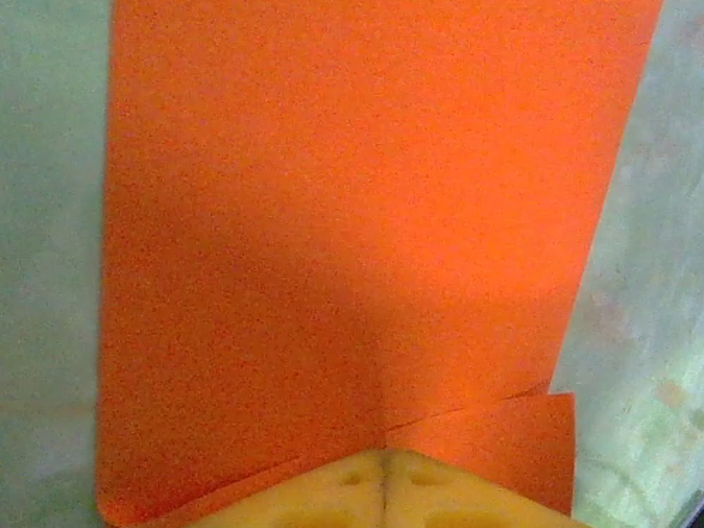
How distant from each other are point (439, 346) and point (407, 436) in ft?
0.06

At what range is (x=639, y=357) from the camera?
178 millimetres

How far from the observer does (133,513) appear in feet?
0.21

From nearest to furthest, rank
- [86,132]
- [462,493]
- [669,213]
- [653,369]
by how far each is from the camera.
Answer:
[86,132] → [462,493] → [669,213] → [653,369]

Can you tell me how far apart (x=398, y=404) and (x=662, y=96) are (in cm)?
10.1

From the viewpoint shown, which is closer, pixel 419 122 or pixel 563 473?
pixel 419 122

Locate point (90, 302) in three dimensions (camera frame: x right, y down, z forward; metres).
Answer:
(-0.025, 0.004, 0.054)

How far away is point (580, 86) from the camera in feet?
0.34

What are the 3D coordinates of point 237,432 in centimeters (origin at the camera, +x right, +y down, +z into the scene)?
(-1.4, 2.1, 7.1)

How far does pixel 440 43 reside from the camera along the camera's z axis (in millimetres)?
75

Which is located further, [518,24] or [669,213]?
[669,213]

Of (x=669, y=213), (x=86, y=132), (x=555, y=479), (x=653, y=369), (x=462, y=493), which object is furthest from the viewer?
(x=653, y=369)

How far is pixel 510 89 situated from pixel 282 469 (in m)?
0.07

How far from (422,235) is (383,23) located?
3.1 cm

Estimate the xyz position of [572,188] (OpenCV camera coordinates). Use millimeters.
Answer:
(46, -16, 112)

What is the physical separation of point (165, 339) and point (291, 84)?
0.102 feet

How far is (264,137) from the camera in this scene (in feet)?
0.20

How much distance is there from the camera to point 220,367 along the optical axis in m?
0.07

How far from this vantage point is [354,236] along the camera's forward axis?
7.5cm

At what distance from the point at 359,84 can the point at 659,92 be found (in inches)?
3.81

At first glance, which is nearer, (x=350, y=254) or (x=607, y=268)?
(x=350, y=254)

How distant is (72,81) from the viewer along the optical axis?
0.05 m

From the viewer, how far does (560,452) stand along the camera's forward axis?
13.1cm
